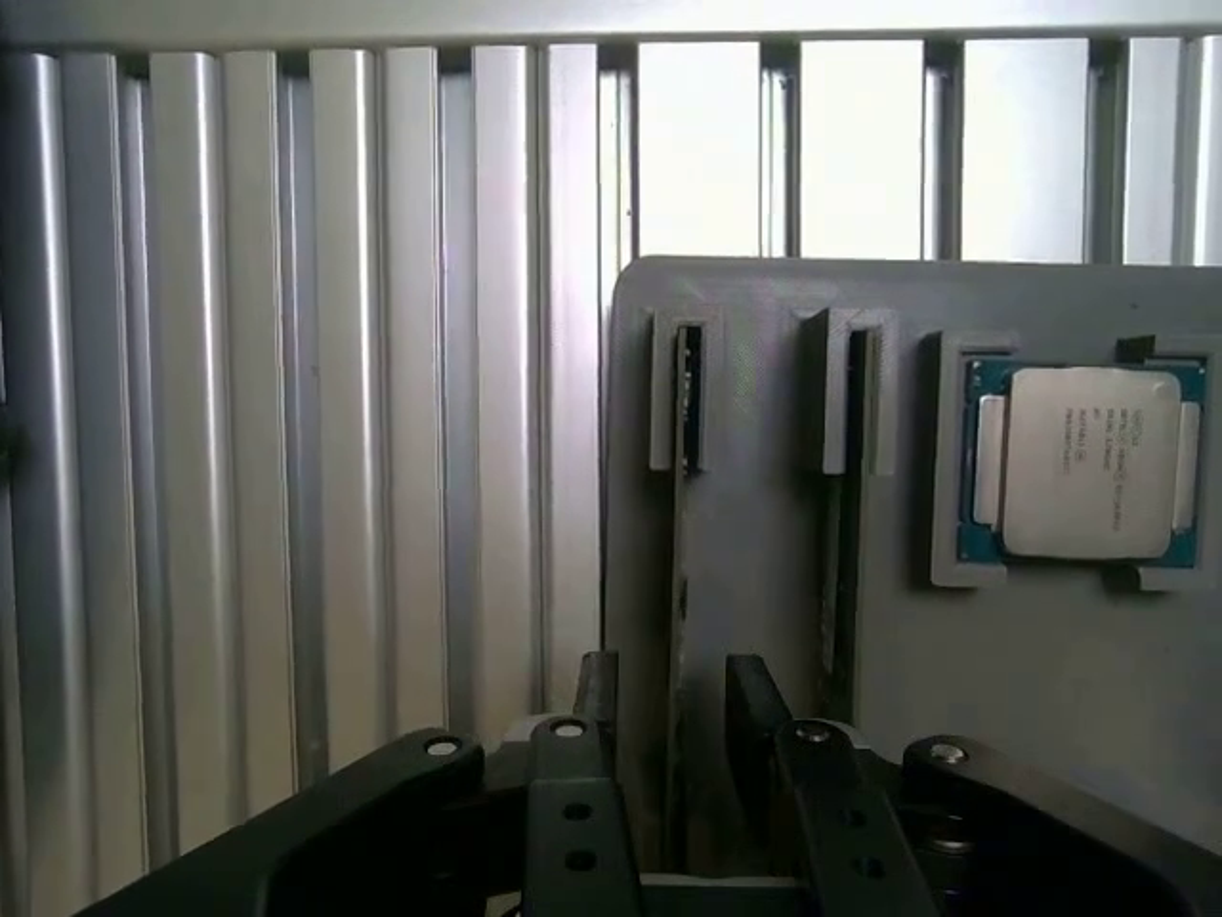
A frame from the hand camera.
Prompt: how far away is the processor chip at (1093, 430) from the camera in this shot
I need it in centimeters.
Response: 16.3

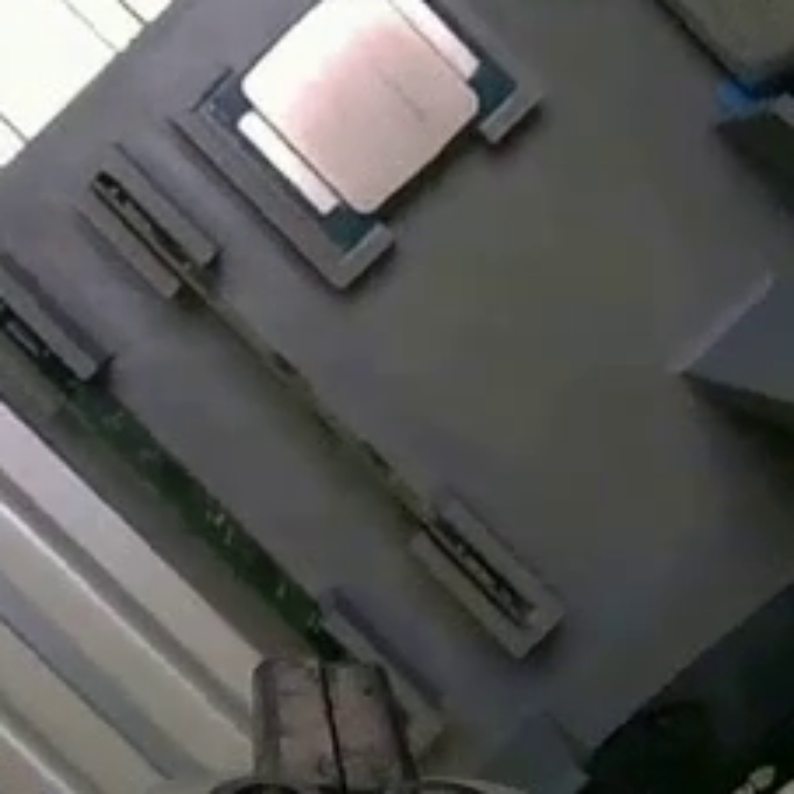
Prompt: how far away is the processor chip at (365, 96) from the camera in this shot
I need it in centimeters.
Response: 30.4

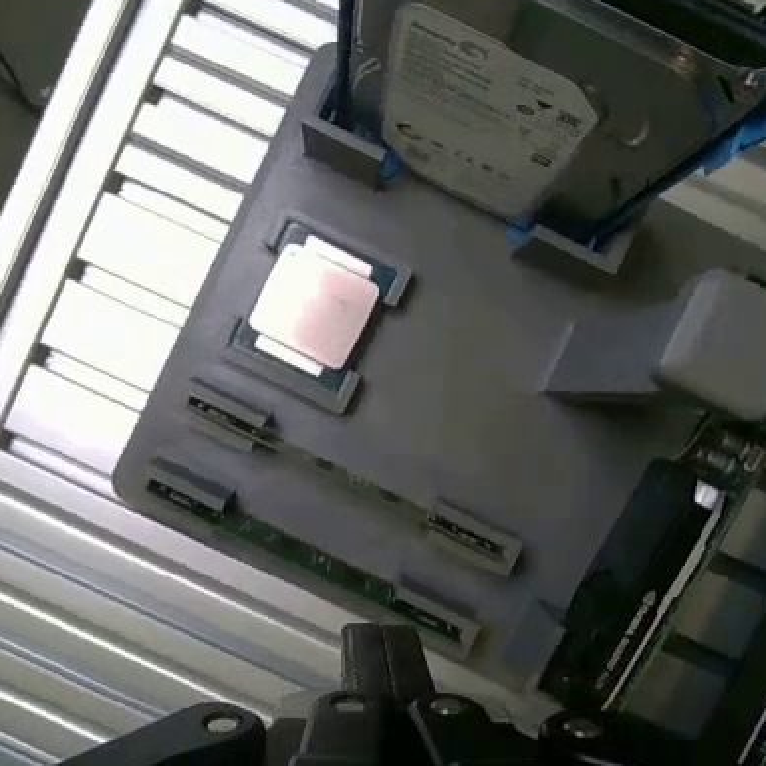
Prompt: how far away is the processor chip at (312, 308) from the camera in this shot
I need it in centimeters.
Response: 30.5

